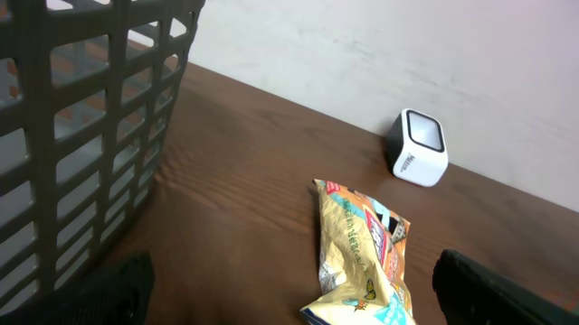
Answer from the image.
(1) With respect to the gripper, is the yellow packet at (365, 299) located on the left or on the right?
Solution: Right
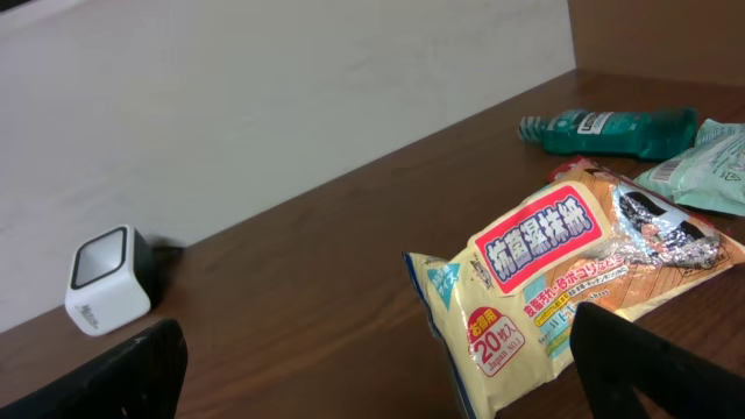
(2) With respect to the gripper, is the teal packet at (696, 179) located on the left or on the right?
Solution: Right
